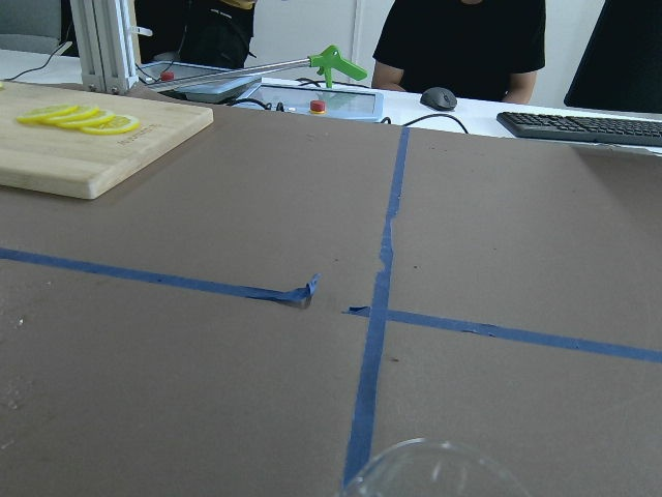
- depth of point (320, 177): 46.1 cm.
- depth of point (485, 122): 106.5 cm.
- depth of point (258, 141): 53.7 cm.
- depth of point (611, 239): 39.4 cm.
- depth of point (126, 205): 38.1 cm.
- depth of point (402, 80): 161.4 cm.
